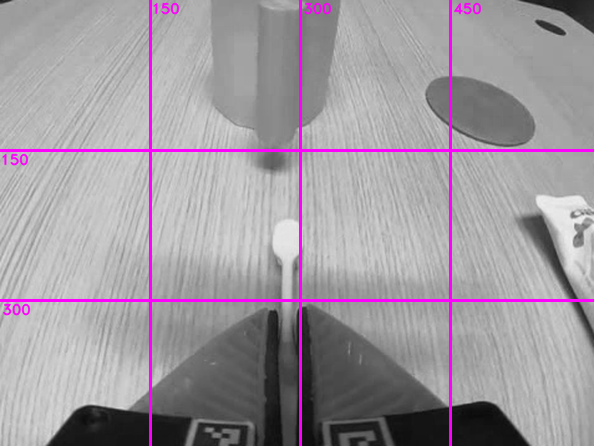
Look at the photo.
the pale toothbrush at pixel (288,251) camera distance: 17.4 cm.
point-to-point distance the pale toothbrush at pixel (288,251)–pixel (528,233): 13.5 cm.
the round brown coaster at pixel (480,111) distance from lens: 26.0 cm.
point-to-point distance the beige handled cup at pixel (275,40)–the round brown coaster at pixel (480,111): 18.5 cm.
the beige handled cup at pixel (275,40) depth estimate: 14.5 cm.
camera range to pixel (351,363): 11.6 cm.
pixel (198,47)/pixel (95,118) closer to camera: Pixel (95,118).
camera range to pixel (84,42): 28.7 cm.
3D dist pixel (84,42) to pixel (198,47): 11.4 cm.
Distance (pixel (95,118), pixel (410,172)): 20.1 cm.
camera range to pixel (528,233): 19.8 cm.
